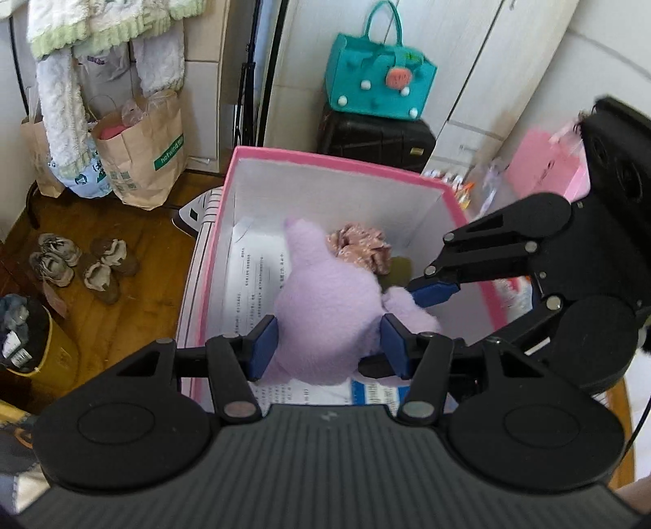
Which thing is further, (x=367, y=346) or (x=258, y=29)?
(x=258, y=29)

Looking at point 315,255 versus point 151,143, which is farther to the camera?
point 151,143

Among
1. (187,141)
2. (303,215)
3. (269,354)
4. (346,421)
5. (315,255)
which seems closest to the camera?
(346,421)

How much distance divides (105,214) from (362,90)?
40.87 inches

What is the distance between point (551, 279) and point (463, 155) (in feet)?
3.98

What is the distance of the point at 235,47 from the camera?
87.1cm

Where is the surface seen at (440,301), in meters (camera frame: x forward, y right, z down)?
(0.160, 0.063, 0.028)

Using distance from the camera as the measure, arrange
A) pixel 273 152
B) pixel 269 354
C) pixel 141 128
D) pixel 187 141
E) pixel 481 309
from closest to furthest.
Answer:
1. pixel 269 354
2. pixel 481 309
3. pixel 273 152
4. pixel 141 128
5. pixel 187 141

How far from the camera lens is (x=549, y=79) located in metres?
0.80

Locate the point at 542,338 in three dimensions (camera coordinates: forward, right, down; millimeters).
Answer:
(101, 92, 37)

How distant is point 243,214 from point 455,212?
7.66 inches

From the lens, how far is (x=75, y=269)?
797 mm

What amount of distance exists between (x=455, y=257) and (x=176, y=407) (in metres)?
0.15

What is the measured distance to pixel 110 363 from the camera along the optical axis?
684 mm

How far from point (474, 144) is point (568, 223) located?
117.6 cm

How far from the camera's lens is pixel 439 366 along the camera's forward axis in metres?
0.08

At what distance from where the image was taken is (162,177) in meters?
0.83

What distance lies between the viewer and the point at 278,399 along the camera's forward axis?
212mm

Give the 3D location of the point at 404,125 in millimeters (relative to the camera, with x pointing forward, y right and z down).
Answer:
(826, 229, -371)

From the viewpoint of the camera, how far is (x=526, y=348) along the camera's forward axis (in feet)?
0.34

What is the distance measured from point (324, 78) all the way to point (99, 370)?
3.694 ft

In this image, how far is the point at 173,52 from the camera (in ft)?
2.33

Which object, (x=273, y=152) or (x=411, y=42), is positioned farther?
(x=411, y=42)
